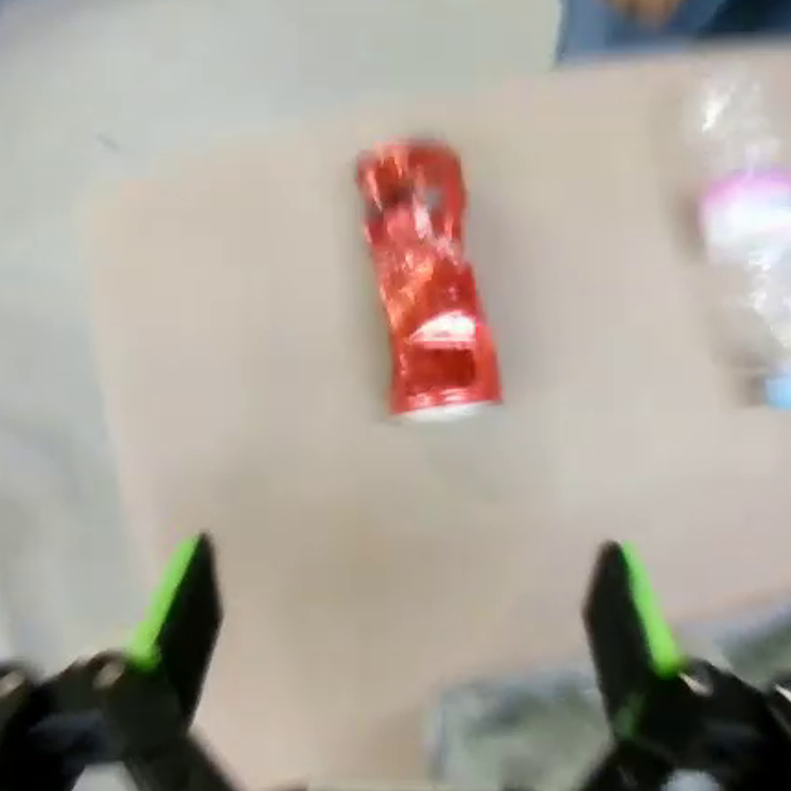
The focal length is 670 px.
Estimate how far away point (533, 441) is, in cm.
31.7
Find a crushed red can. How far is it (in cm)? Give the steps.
Position in the image: (408, 181)
Endpoints: (378, 286), (472, 272)
Size in pixels = √((472 − 378)² + (286 − 272)²) = 95 px
Physical size ≈ 4.2 cm
Depth = focal length × physical size / size in pixels = 670 × 4.2 / 95 = 29.6 cm
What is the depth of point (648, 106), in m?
0.312
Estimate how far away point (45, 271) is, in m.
1.278
